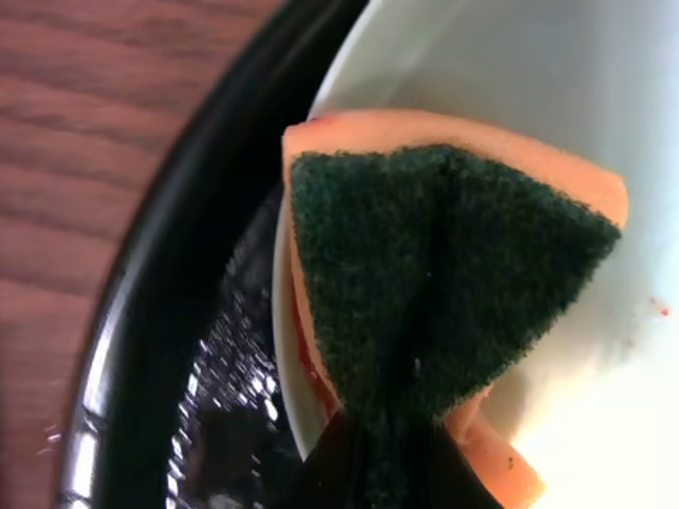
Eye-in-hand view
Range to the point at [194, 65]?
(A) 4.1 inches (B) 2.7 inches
A
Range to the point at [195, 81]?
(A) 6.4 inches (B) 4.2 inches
B
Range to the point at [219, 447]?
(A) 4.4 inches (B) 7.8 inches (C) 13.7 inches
A
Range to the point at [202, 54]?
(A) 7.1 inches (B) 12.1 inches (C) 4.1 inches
C
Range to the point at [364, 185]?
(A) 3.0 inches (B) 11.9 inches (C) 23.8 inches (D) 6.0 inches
A
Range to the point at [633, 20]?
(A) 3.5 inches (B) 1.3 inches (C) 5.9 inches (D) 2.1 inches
A
